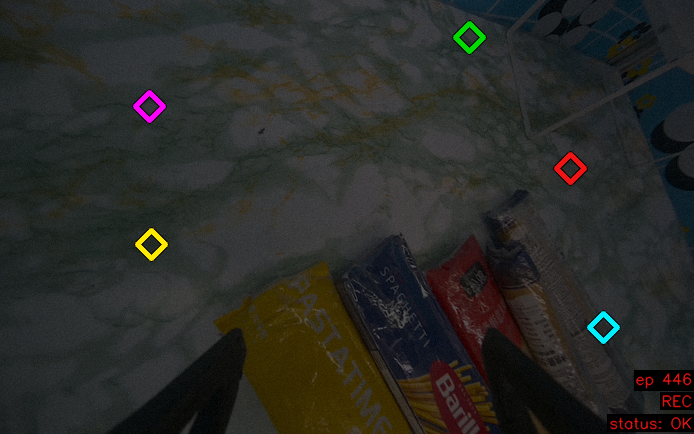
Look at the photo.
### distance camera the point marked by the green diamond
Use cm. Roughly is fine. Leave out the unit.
40

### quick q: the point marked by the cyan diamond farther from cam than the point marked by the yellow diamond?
Yes

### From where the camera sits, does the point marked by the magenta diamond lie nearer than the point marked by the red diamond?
Yes

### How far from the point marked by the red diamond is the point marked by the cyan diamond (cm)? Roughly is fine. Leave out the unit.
23

